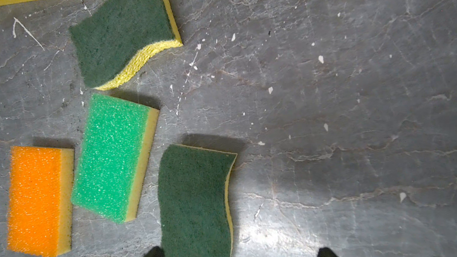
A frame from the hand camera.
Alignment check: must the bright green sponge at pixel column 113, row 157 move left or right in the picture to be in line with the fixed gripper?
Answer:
right
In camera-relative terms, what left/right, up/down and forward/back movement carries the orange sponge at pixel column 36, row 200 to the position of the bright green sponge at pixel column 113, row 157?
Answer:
right by 104 millimeters; up by 49 millimeters; back by 25 millimeters
